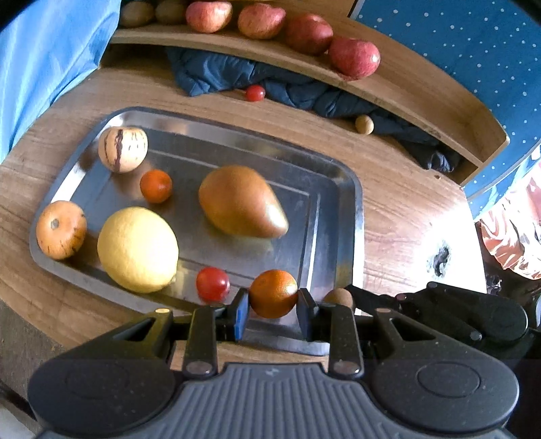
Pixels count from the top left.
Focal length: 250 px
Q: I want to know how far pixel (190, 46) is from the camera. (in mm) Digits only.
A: 257
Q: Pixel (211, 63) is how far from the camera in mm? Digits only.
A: 274
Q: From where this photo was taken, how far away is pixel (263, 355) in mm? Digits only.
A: 174
